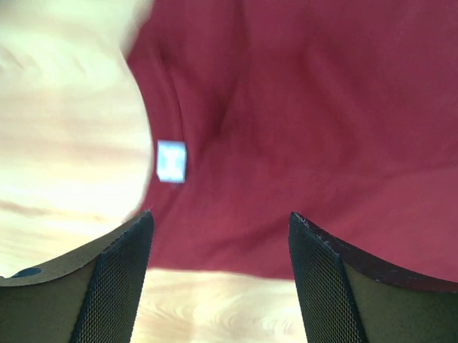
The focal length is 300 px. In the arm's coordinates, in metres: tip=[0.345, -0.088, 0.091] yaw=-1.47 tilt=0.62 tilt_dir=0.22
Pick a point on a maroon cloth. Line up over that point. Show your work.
Maroon cloth: pixel (312, 108)
Going straight down, the gripper lands at: (229, 183)
Offset right in the image ≈ 0.059 m
Offset up in the image ≈ 0.056 m
Image right, in the arm's axes = (cos(yaw), sin(yaw)) = (cos(-1.47), sin(-1.47)) = (0.101, -0.995)
Image up, in the arm's axes = (-sin(yaw), cos(yaw)) = (0.995, 0.101)
Move = offset right × image right + offset up × image up = 0.059 × (0.101, -0.995) + 0.056 × (0.995, 0.101) = (0.062, -0.053) m
Target = tip + move = (0.345, -0.088) + (0.062, -0.053) = (0.407, -0.141) m
Distance to move = √(0.062² + (-0.053)²) = 0.082 m
Lined up to begin with (within 0.02 m)? 0.082 ≥ 0.02, so no
